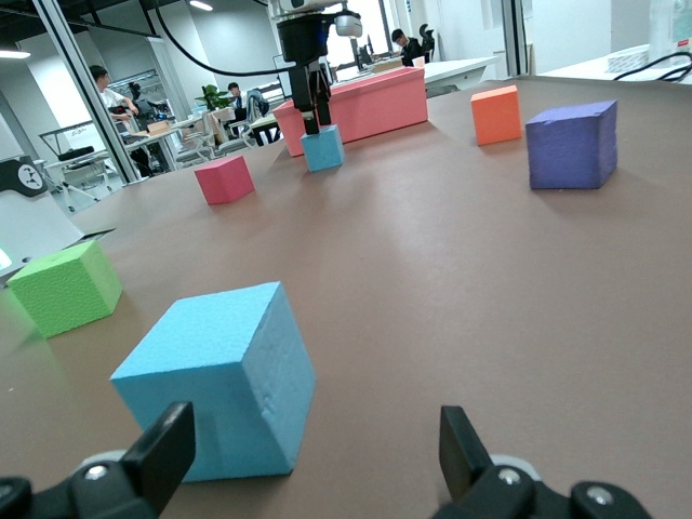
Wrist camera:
Judging by the image, how wide do you think the blue block seen at column 224, row 351 is?

87mm

Estimate depth: the blue block seen at column 224, row 351.

161mm

